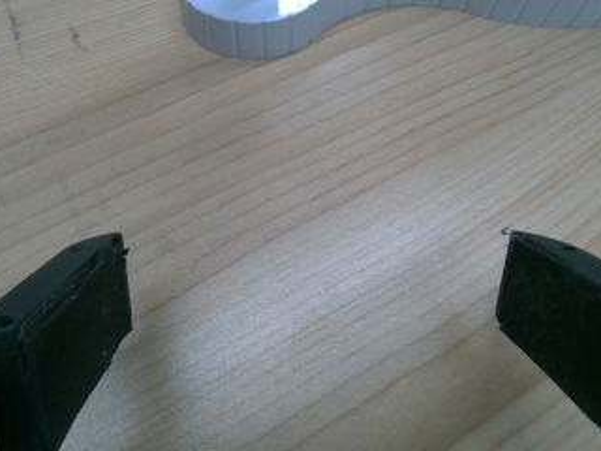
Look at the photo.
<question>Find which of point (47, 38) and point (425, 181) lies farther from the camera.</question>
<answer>Point (47, 38)</answer>
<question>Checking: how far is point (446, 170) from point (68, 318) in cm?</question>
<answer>11 centimeters</answer>
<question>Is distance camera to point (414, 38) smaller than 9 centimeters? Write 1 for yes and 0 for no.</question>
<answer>0</answer>
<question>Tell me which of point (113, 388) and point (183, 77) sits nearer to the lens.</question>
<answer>Point (113, 388)</answer>
